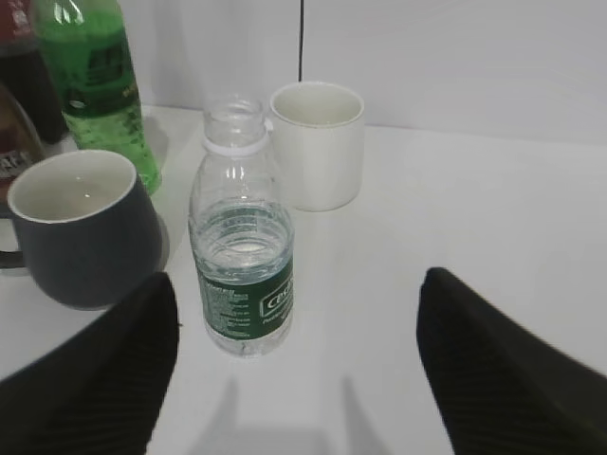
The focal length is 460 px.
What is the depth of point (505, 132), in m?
0.49
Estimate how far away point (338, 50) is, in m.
0.46
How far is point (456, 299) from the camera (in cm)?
9.9
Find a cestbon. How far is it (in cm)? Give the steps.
Location: (243, 248)
Endpoints: (189, 235), (289, 218)
Span in pixels = √((289 − 189)² + (235 − 218)²) = 101 px
True span ≈ 5.2 cm
Distance = focal length × true span / span in pixels = 460 × 5.2 / 101 = 23.7 cm
